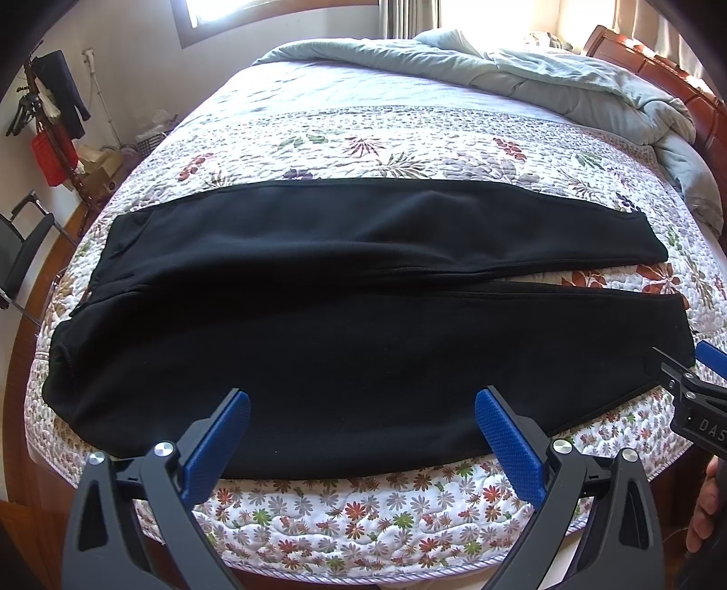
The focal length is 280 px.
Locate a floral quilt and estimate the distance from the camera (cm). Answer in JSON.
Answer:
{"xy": [386, 149], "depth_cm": 39.2}

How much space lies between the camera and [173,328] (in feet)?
0.72

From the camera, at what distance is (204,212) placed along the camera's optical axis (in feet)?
0.99

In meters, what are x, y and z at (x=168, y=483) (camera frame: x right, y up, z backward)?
(-0.050, -0.045, -0.048)

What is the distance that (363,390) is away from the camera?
201mm

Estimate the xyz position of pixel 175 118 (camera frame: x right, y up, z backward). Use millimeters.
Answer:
(-1380, 1406, -1336)

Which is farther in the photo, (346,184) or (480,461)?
(346,184)

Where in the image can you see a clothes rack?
(50, 117)

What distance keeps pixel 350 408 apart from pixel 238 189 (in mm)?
308

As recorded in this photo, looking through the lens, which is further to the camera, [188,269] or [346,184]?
[346,184]

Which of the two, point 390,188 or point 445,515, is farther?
point 390,188

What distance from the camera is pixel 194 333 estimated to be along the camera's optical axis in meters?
0.22

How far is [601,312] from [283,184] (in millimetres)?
405

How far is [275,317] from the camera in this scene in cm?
22.7

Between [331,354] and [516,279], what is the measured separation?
193 mm

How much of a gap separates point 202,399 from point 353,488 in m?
0.14

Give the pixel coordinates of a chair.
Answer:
(18, 254)

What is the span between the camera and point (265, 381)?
204mm

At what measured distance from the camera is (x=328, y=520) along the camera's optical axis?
15.2 cm

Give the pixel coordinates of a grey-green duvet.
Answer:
[545,81]

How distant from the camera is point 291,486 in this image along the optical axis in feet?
0.55
